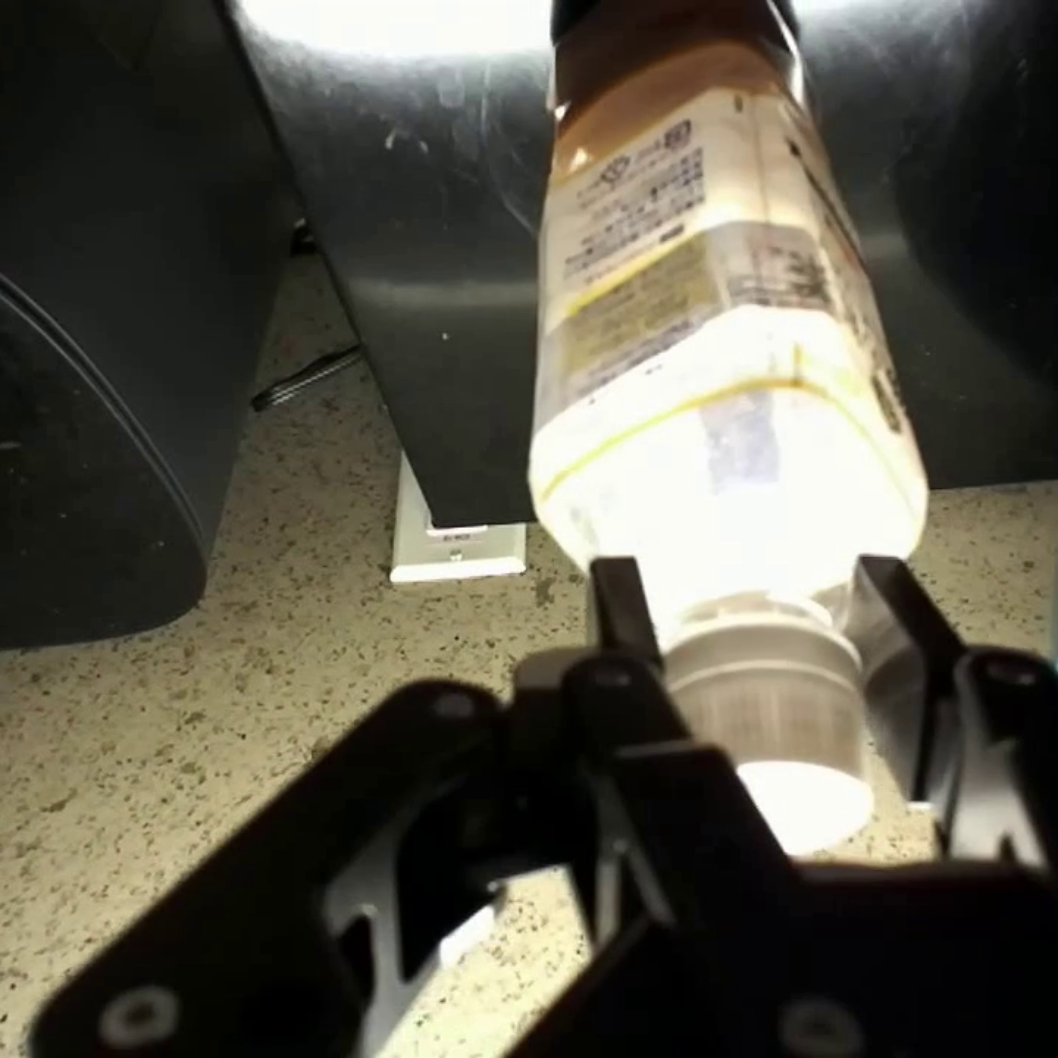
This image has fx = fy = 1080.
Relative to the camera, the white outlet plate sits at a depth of 54.6 cm.
